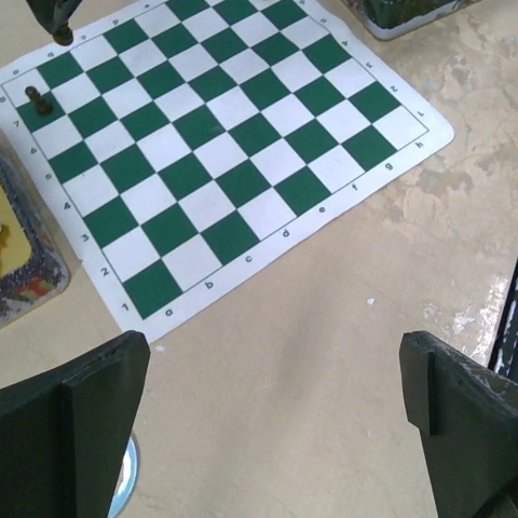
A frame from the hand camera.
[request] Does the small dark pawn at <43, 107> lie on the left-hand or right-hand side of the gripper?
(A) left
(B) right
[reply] A
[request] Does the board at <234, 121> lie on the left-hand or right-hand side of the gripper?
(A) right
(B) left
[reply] B
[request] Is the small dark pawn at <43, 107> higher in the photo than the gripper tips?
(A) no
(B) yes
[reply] B
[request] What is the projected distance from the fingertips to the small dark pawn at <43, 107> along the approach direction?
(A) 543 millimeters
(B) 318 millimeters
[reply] B
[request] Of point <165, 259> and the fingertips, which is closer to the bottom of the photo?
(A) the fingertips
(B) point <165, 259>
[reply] A
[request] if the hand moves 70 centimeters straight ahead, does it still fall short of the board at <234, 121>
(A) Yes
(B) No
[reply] B
